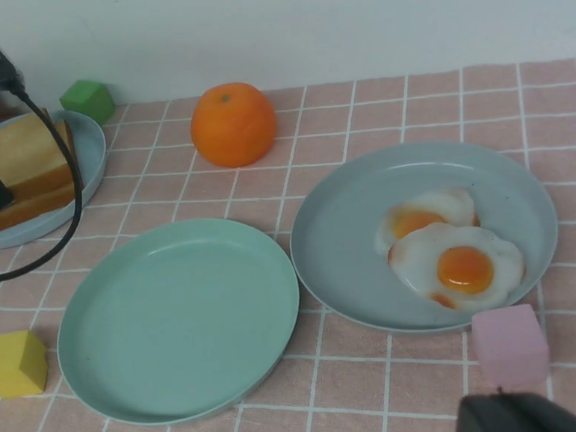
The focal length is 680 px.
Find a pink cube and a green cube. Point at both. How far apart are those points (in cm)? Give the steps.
Pink cube: at (511, 348), depth ≈ 39.8 cm
Green cube: at (89, 99), depth ≈ 69.3 cm
Offset across the image ≈ 38.3 cm
Depth offset = 69.3 − 39.8 = 29.5 cm
Distance = √(offset across the image² + depth offset²) = √(38.3² + 29.5²) = 48.3 cm
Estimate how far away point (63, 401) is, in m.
0.500
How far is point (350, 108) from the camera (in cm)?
62.9
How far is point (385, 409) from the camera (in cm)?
43.1
